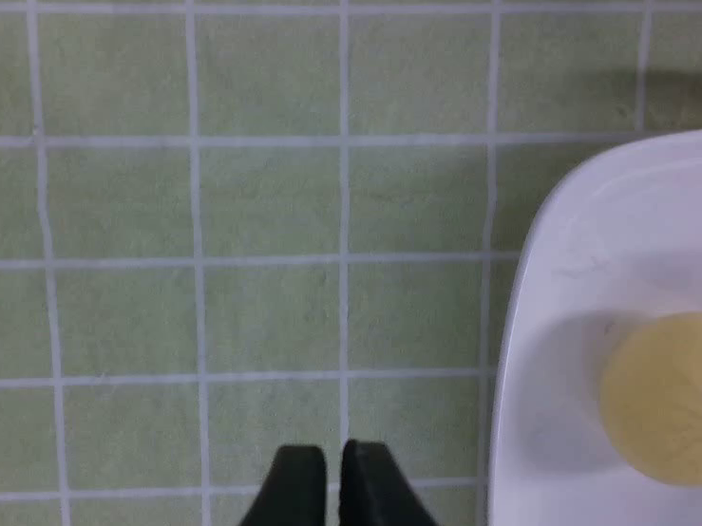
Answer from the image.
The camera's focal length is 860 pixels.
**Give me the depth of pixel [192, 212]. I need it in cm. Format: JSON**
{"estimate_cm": 27.8}

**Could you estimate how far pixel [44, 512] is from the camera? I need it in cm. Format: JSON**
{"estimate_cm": 28.9}

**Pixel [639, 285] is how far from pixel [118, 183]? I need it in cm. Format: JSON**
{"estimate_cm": 17.6}

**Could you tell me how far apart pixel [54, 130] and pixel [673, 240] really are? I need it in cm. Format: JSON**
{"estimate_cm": 20.5}

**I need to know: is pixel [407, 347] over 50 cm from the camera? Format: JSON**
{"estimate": false}

